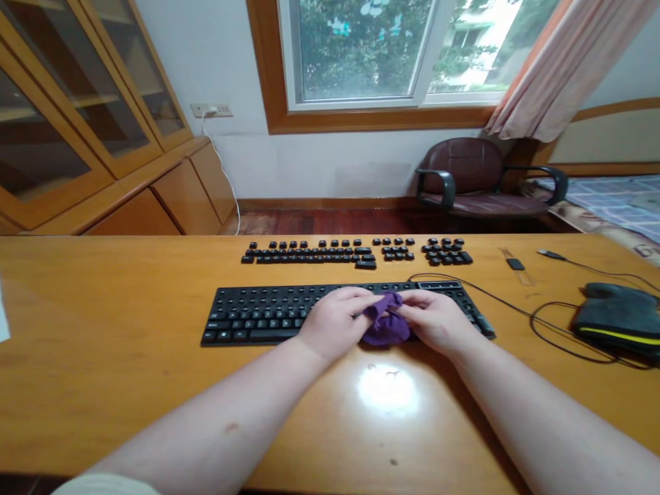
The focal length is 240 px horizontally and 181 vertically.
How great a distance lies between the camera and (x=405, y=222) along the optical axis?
185.9 centimetres

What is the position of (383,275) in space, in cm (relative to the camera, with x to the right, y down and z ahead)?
(10.0, 7.1, 48.9)

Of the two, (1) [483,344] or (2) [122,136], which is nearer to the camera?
(1) [483,344]

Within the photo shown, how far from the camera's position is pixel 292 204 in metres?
1.920

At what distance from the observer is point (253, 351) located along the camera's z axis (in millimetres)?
356

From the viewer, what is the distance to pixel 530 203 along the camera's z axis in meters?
1.441

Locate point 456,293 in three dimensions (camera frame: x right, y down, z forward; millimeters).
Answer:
(213, 103, 448)

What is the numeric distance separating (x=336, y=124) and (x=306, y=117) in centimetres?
19.3

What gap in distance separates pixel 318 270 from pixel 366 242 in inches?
6.01

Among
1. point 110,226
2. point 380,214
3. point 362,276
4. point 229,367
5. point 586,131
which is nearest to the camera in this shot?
point 229,367

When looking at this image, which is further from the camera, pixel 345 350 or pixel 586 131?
pixel 586 131

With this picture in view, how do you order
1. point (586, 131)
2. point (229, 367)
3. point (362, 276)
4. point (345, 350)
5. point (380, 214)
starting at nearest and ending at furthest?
1. point (345, 350)
2. point (229, 367)
3. point (362, 276)
4. point (586, 131)
5. point (380, 214)

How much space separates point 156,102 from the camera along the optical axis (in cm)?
122.3

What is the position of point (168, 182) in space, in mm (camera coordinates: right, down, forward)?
(-729, -389, 986)

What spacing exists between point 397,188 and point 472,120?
24.56 inches

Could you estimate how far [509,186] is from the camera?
158.9cm

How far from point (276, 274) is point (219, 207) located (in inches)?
51.90

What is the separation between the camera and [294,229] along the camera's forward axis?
1.743m

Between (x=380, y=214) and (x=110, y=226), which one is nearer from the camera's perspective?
(x=110, y=226)

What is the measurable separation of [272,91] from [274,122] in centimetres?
18.8

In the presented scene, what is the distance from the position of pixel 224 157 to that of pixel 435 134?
137.5 cm

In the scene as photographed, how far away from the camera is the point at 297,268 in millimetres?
492

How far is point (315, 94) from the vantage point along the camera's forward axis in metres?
1.294
